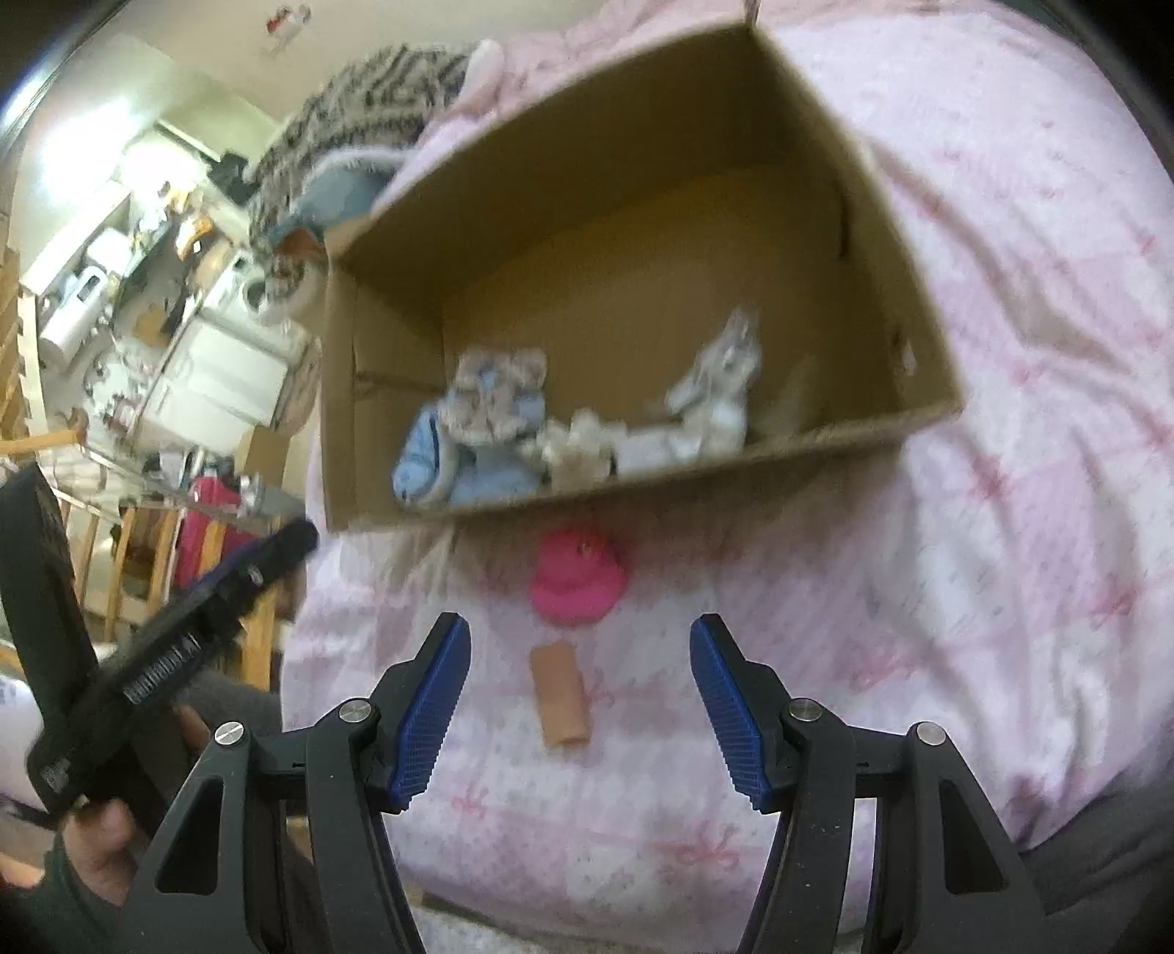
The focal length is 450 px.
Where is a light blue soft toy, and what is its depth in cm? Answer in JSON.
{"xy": [434, 462], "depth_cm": 24.3}
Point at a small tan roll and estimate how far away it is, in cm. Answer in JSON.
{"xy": [562, 693], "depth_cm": 20.2}
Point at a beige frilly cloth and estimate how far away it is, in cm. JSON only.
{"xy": [580, 448], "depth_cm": 21.3}
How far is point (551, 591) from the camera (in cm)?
21.1
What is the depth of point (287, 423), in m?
2.100
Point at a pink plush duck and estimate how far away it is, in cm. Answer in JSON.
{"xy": [580, 579], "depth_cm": 19.9}
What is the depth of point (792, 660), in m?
0.157
